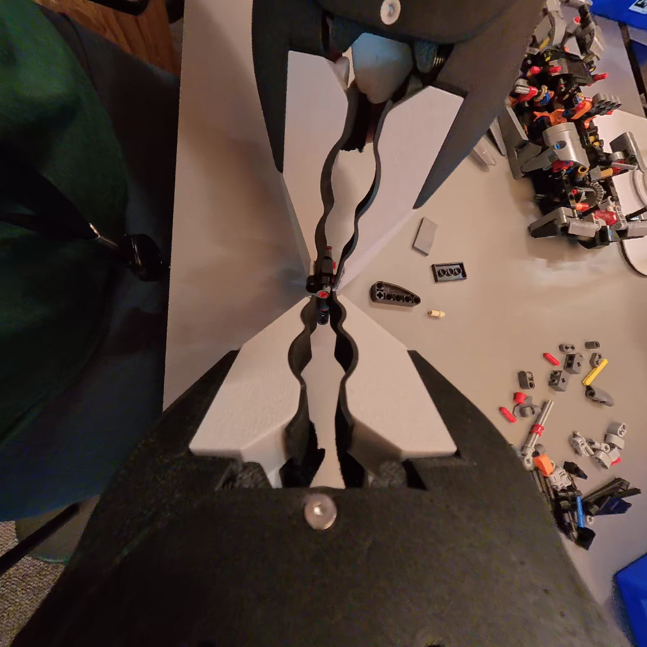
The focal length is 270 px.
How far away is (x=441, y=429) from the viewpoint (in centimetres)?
6.8

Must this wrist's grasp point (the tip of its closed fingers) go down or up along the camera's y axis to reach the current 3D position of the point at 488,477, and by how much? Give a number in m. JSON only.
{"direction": "down", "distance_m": 0.048}

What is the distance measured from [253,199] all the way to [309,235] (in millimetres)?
91

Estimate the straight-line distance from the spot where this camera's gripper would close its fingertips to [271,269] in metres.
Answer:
0.063

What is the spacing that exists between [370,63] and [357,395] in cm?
13.0

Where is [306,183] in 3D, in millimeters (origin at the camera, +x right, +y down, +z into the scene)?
(-8, -64, 125)

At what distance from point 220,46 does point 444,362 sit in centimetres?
31.2

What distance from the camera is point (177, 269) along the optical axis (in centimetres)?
17.9

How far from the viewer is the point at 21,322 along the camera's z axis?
0.484 feet

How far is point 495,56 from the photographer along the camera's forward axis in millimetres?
88

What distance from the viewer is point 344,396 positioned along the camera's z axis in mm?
77

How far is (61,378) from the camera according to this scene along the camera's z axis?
20.1 cm

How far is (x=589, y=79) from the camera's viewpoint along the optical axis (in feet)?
0.911

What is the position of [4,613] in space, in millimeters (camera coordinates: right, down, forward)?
(-747, 677, 635)

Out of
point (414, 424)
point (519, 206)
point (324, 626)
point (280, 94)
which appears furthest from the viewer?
point (519, 206)

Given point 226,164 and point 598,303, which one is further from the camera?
point 598,303

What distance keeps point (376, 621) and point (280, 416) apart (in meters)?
0.042

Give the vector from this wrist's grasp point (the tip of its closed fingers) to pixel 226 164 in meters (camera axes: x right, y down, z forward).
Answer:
(-0.072, -0.103, 0.049)

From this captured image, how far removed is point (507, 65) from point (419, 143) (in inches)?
1.25

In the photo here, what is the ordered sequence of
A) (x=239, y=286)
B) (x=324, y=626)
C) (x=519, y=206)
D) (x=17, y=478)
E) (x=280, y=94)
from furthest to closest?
(x=519, y=206)
(x=17, y=478)
(x=239, y=286)
(x=280, y=94)
(x=324, y=626)

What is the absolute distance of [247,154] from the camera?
0.207 metres

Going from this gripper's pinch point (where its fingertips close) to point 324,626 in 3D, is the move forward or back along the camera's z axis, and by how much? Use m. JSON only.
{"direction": "back", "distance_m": 0.115}

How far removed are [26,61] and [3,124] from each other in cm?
3.9

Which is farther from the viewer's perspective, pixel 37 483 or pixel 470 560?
pixel 37 483

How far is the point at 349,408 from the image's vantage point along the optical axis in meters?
0.074

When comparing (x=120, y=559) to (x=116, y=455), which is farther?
(x=116, y=455)

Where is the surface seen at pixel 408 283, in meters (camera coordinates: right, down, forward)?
(0.070, -0.033, 0.225)
